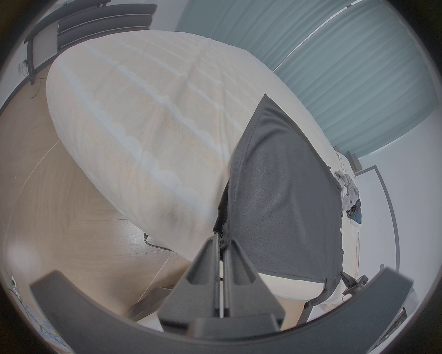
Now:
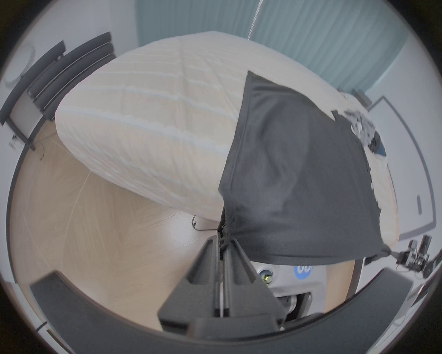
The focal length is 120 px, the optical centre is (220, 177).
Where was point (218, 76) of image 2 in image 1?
[225, 95]
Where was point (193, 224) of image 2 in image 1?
[145, 236]
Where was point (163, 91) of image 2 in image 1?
[151, 87]
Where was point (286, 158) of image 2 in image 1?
[261, 225]
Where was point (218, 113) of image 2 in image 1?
[202, 140]
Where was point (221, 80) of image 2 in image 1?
[226, 99]
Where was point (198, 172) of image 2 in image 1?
[144, 214]
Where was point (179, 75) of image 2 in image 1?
[182, 76]
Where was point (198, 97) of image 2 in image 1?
[188, 109]
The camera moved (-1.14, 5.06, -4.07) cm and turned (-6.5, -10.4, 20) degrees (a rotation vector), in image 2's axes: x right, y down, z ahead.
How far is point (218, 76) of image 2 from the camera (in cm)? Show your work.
Match in image 1: (225, 95)
Lens distortion: too large to triangulate
Estimated depth ≈ 24.0 cm
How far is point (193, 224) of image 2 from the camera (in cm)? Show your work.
Match in image 1: (145, 236)
Lens distortion: too large to triangulate
Estimated depth ≈ 50.3 cm
